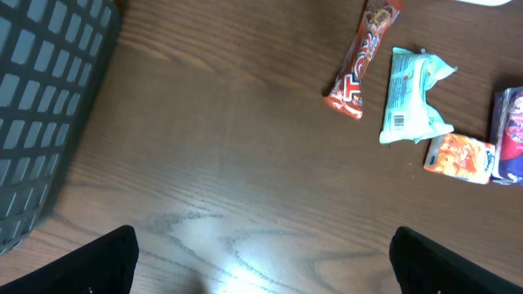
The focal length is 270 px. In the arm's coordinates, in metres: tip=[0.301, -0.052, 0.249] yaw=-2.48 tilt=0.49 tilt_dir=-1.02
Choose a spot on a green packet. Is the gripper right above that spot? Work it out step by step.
Green packet: at (413, 121)
Where the gripper would land: (250, 177)
Offset right in the image ≈ 0.197 m
Offset up in the image ≈ 0.076 m
Image right, in the arm's axes = (cos(yaw), sin(yaw)) = (cos(-2.48), sin(-2.48)) = (-0.789, -0.614)
Image up, in the arm's axes = (-sin(yaw), cos(yaw)) = (0.614, -0.789)
Move = offset right × image right + offset up × image up = 0.197 × (-0.789, -0.614) + 0.076 × (0.614, -0.789) = (-0.109, -0.181) m
New position = tip + move = (0.301, -0.052) + (-0.109, -0.181) = (0.192, -0.233) m
Length of the move = √((-0.109)² + (-0.181)²) = 0.211 m
Lined up (within 0.02 m)? 0.211 ≥ 0.02, so no
